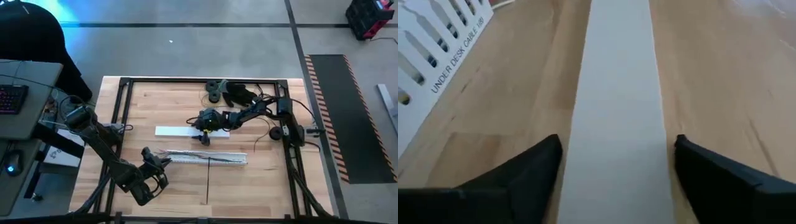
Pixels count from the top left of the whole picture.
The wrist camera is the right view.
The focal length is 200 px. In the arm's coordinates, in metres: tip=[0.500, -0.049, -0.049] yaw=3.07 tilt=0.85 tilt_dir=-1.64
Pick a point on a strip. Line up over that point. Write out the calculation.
Strip: pixel (619, 112)
Where the gripper would land: (616, 146)
Offset right in the image ≈ 0.001 m
Offset up in the image ≈ 0.014 m
Image right, in the arm's axes = (cos(yaw), sin(yaw)) = (cos(3.07), sin(3.07)) = (-0.997, 0.072)
Image up, in the arm's axes = (-sin(yaw), cos(yaw)) = (-0.072, -0.997)
Move = offset right × image right + offset up × image up = 0.001 × (-0.997, 0.072) + 0.014 × (-0.072, -0.997) = (-0.002, -0.014) m
New position = tip + move = (0.500, -0.049) + (-0.002, -0.014) = (0.498, -0.063) m
Distance to move = √((-0.002)² + (-0.014)²) = 0.014 m
Lined up before moving (within 0.02 m)? 0.014 < 0.02, so yes
